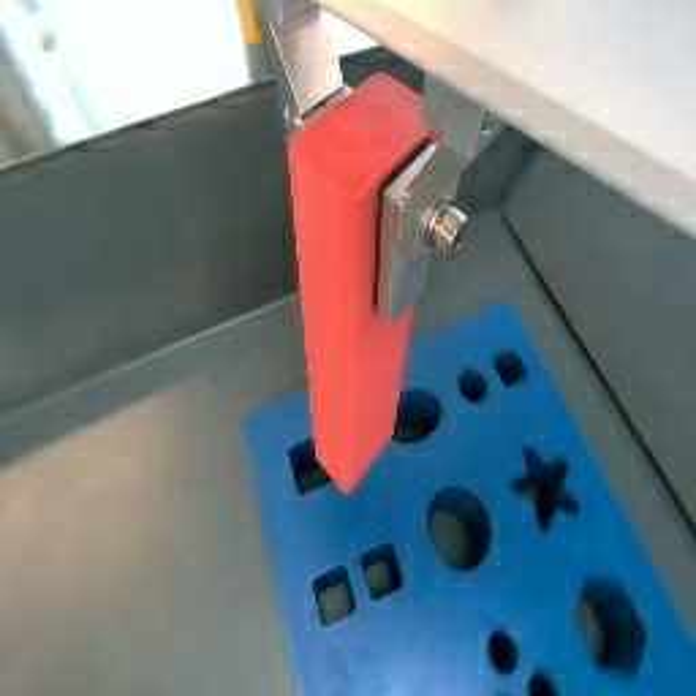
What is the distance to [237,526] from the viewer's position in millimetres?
332

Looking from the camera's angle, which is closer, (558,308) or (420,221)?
(420,221)

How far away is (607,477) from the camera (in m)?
0.342

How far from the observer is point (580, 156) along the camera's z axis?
0.069m

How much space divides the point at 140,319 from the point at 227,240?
0.310 feet

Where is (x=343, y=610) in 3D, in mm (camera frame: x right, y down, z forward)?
(3, 141, 303)

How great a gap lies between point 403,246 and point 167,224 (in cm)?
27.7

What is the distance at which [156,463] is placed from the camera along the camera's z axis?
35.3 centimetres

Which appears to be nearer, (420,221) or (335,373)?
(420,221)

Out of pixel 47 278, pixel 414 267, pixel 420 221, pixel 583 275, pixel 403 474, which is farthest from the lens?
pixel 583 275

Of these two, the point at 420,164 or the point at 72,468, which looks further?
the point at 72,468

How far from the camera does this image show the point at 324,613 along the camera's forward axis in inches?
11.80

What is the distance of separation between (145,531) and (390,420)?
230mm

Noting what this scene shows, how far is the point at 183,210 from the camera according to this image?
1.111 feet

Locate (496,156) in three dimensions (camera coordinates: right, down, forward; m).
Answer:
(0.155, -0.143, 0.421)

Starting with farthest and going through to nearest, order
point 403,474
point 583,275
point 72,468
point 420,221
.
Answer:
point 583,275 > point 72,468 > point 403,474 > point 420,221

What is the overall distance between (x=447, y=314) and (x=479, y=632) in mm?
218

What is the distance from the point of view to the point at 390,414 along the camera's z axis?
207mm

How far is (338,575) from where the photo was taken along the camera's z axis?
287 mm

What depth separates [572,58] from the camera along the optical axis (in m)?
0.065

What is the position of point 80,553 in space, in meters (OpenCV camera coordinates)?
(-0.201, 0.120, 0.325)

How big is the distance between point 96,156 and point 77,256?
65 mm

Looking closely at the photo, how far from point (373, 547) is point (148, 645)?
17.2cm
